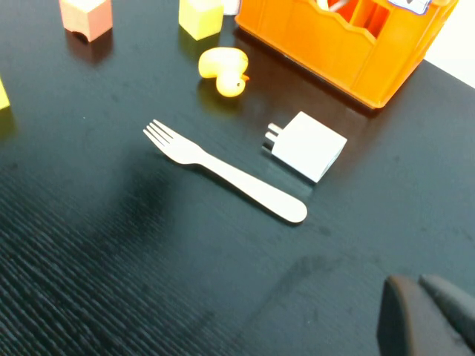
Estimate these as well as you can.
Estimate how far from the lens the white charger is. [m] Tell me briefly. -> The white charger sits 0.408 meters from the camera.
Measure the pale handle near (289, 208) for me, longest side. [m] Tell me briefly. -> At full length, the pale handle near (289, 208) measures close to 0.105 meters.
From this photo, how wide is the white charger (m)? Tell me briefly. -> The true width of the white charger is 0.067 meters.
